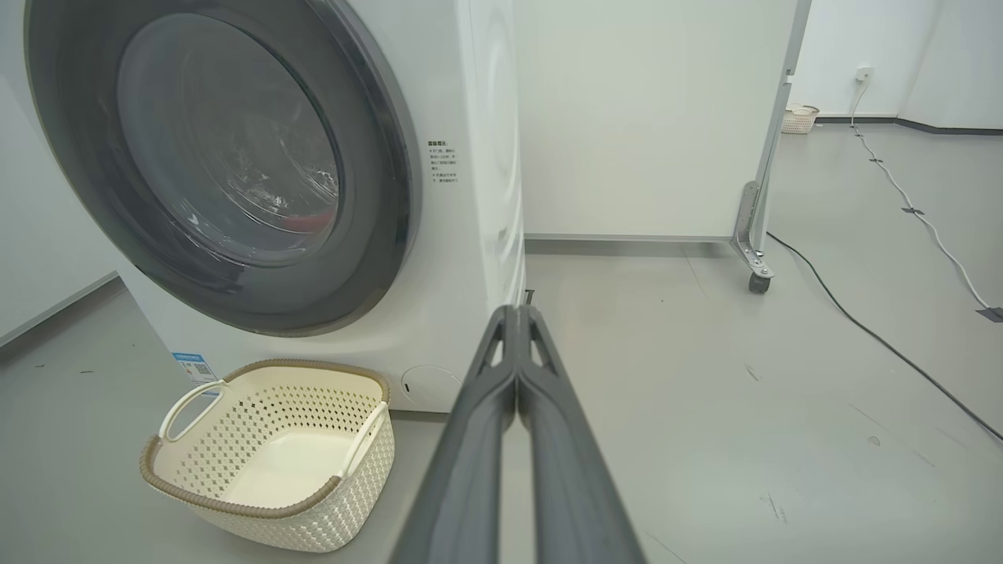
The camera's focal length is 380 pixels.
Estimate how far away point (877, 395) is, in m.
0.610
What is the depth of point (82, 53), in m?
0.378
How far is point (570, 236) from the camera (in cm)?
102.9
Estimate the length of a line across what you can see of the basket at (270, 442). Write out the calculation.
Physical span ≈ 24.3 cm
Edges: (247, 537), (291, 360)
Span in the image = √((291 - 247)² + (537 - 360)²) = 182 px
